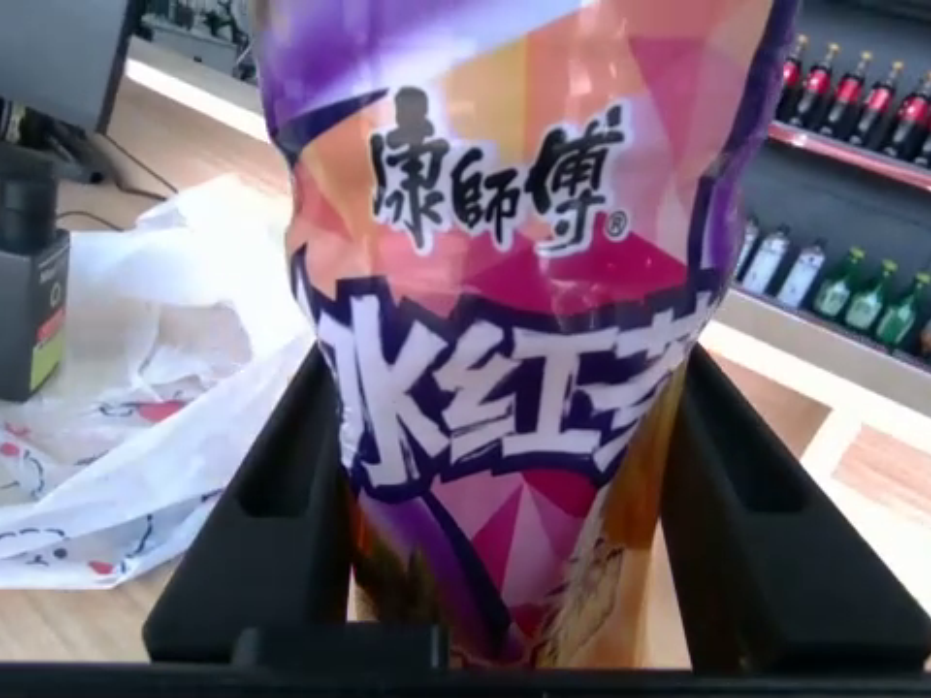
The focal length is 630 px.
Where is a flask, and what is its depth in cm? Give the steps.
Location: (16, 291)
Edge pixels: (15, 400), (20, 169)
Apparent span = √((20 - 15)² + (400 - 169)²) = 231 px
Physical span ≈ 14.1 cm
Distance = focal length × physical span / apparent span = 630 × 14.1 / 231 = 38.5 cm
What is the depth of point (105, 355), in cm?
44.8
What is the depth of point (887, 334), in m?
1.58
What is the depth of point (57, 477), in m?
0.34
